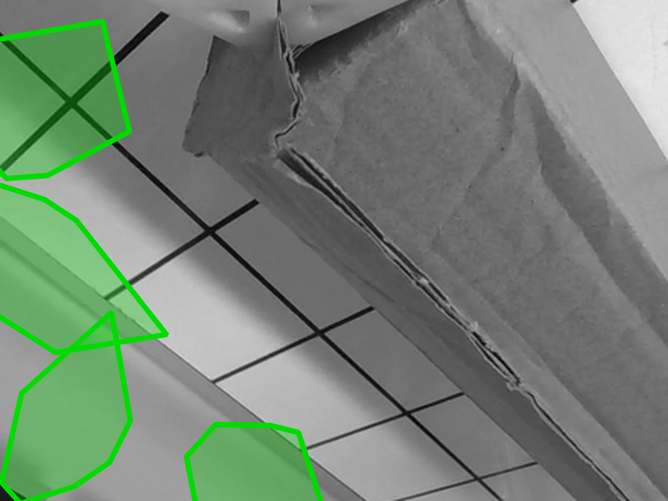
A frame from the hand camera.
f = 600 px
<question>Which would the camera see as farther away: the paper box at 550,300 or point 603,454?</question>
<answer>Point 603,454</answer>
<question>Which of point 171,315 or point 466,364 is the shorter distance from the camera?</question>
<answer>Point 466,364</answer>
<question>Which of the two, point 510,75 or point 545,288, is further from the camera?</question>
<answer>Point 545,288</answer>
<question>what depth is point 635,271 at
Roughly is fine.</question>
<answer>Roughly 13 cm</answer>
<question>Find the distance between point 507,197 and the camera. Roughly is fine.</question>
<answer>Roughly 12 cm</answer>
